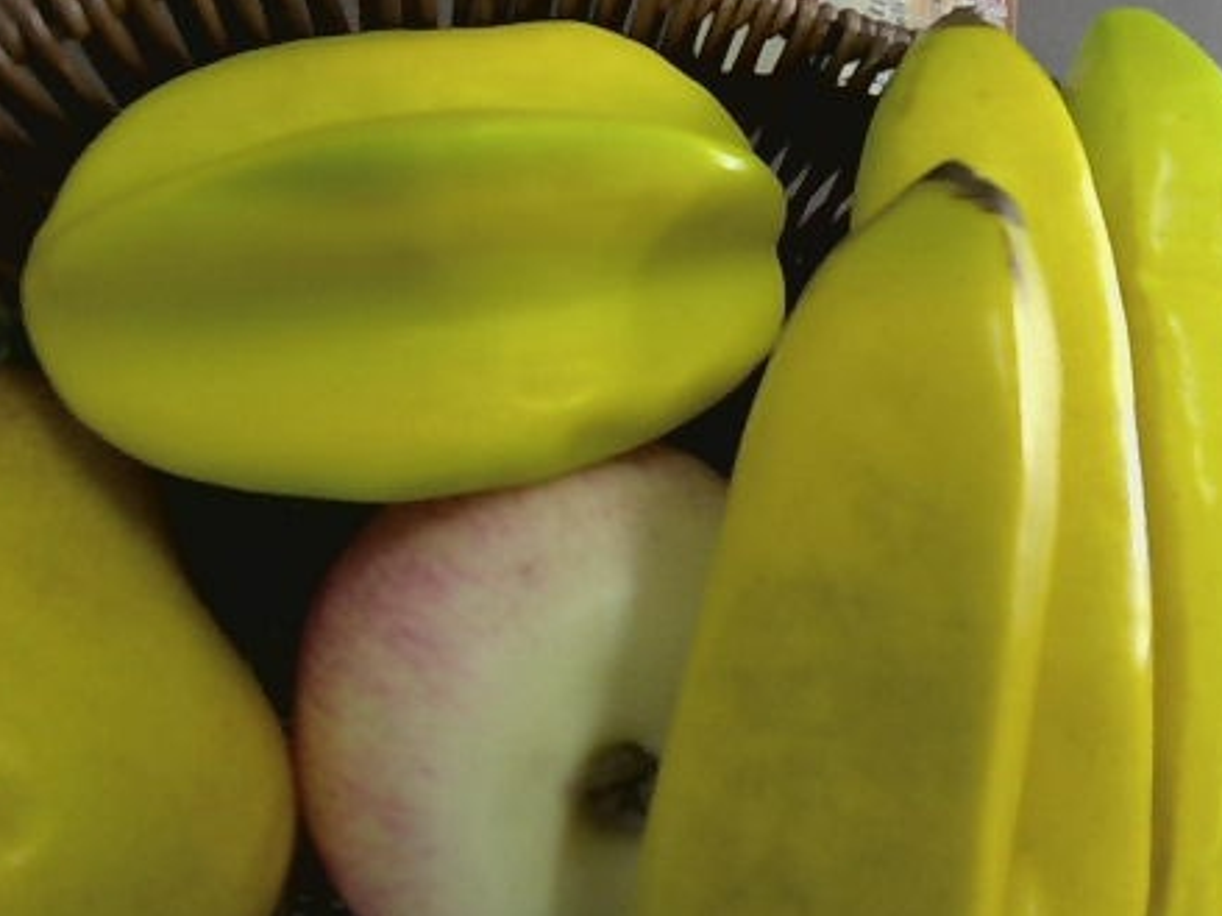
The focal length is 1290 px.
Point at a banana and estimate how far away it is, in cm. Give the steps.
Location: (903, 530)
Opposite edges: (720, 547), (1045, 591)
Span in the image = √((1045 − 720)² + (591 − 547)²) = 328 px
Actual span ≈ 3.5 cm
Distance from the camera = focal length × actual span / span in the image = 1290 × 3.5 / 328 = 13.8 cm
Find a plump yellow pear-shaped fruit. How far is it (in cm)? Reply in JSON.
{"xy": [62, 753], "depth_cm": 13.8}
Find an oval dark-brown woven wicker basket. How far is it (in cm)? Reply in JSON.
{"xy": [6, 93], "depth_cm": 16.9}
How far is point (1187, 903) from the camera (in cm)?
16.1
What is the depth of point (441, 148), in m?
0.157
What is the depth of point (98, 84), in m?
0.178
